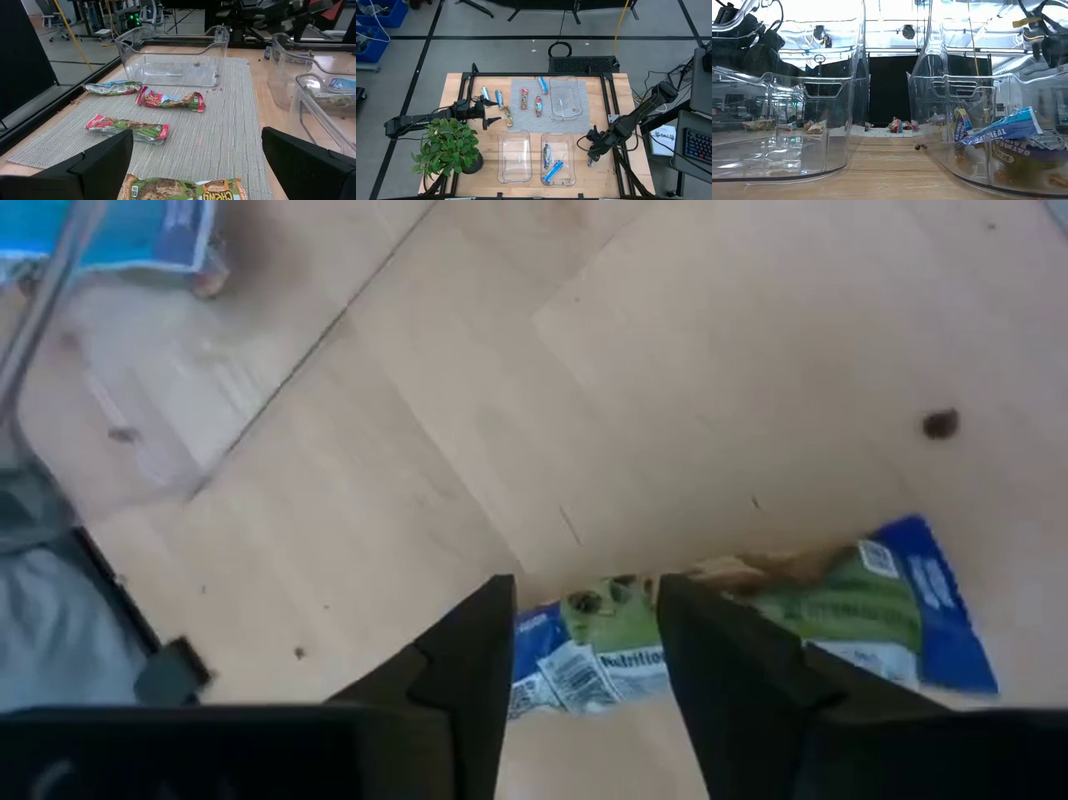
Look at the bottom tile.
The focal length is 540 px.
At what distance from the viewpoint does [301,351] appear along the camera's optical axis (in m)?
0.182

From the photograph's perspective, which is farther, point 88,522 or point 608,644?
point 88,522

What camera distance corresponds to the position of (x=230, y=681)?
0.239 meters

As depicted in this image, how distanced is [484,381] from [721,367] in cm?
6.6

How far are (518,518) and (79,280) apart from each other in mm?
215

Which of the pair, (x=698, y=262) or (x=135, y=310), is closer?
(x=698, y=262)

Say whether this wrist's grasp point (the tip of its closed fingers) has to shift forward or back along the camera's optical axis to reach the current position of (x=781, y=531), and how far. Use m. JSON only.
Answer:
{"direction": "forward", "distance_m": 0.024}

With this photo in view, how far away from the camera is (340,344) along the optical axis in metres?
0.175

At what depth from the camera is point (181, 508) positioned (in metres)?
0.226

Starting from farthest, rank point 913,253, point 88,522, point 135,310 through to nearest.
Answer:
point 88,522
point 135,310
point 913,253

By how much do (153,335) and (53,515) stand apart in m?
0.120

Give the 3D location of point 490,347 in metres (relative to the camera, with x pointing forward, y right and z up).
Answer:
(0.154, -0.013, 0.044)

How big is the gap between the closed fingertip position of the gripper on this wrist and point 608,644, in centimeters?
2.4

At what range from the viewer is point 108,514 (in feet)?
0.808

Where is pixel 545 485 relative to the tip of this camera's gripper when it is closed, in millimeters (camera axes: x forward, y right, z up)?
(48, -8, 23)

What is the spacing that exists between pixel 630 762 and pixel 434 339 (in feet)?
0.465

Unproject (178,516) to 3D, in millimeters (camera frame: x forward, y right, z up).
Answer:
(228, -152, -6)

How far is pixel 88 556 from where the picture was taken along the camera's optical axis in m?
0.260

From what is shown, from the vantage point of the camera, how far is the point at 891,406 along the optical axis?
0.389 ft

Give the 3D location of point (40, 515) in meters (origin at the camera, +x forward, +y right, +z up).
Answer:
(0.260, -0.240, -0.006)

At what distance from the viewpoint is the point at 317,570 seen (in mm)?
202

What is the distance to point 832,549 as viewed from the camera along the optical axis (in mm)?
128

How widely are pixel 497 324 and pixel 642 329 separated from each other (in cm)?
4.1

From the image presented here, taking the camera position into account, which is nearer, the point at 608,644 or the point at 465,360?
the point at 608,644

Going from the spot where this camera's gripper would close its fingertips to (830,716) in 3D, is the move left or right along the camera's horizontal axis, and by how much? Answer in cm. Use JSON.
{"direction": "right", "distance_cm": 2.0}

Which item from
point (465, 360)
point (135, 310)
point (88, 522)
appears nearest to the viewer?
point (465, 360)

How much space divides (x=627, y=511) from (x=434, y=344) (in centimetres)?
7.6
